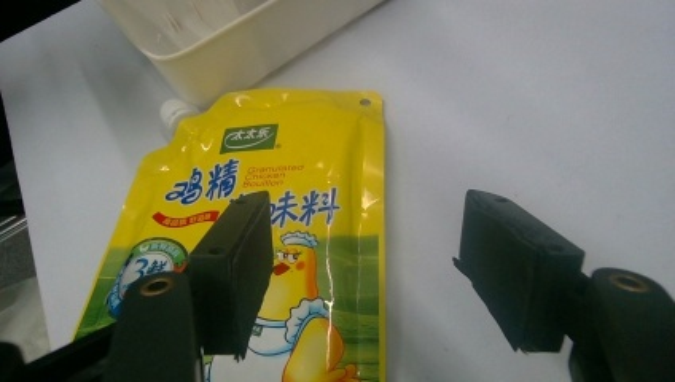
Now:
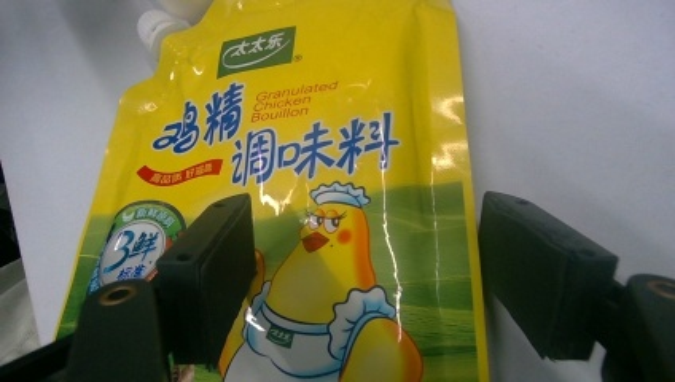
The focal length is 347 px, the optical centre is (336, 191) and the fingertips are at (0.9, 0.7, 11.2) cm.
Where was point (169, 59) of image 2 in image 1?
[183, 136]
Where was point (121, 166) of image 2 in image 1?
[138, 211]
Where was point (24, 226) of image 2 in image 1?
[43, 254]
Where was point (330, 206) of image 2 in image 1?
[292, 246]
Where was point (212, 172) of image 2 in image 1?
[210, 220]
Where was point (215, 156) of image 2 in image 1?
[213, 208]
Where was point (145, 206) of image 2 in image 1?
[157, 241]
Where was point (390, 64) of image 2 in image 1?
[339, 156]
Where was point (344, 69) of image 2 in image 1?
[309, 157]
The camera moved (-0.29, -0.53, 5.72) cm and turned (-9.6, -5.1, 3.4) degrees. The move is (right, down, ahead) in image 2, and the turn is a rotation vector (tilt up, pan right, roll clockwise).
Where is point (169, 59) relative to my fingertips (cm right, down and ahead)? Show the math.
Same point in image 1: (183, 136)
Lens distortion: small
Without the rotation = (183, 136) rotated by (9.6, 5.1, -3.4) degrees = (209, 86)
Shift in x = 209 − 169 = 40 px
Pixels from centre = 209 − 336 = -127 px
Depth = (focal length × move right − pixels from centre × move ahead) ÷ shift = (347 × (-0.29) − (-127) × 5.72) ÷ 40 = (-100.63 − (-726.44)) ÷ 40 = 625.81 ÷ 40 = 15.6 cm
Right of the camera = (x − centre x) × depth ÷ focal length = (169 − 336) × 15.6 ÷ 347 = -7.5 cm
Down from the camera = (y − centre y) × depth ÷ focal length = (59 − 191) × 15.6 ÷ 347 = -5.9 cm
Offset = (right, down, depth) − fingertips = (-7.5, -5.9, 15.6) − (0.9, 0.7, 11.2) = (-8.4, -6.6, 4.4) cm
Between the fingers? no
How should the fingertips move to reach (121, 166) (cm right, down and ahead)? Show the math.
Same point in image 1: (138, 211)
Lens distortion: small
Without the rotation = (138, 211) rotated by (9.6, 5.1, -3.4) degrees = (177, 163)
Shift in x = 177 − 121 = 56 px
Pixels from centre = 177 − 336 = -159 px
Depth = (focal length × move right − pixels from centre × move ahead) ÷ shift = (347 × (-0.29) − (-159) × 5.72) ÷ 56 = (-100.63 − (-909.48)) ÷ 56 = 808.85 ÷ 56 = 14.4 cm
Right of the camera = (x − centre x) × depth ÷ focal length = (121 − 336) × 14.4 ÷ 347 = -8.9 cm
Down from the camera = (y − centre y) × depth ÷ focal length = (166 − 191) × 14.4 ÷ 347 = -1.0 cm
Offset = (right, down, depth) − fingertips = (-8.9, -1.0, 14.4) − (0.9, 0.7, 11.2) = (-9.8, -1.7, 3.2) cm
Between the fingers? no
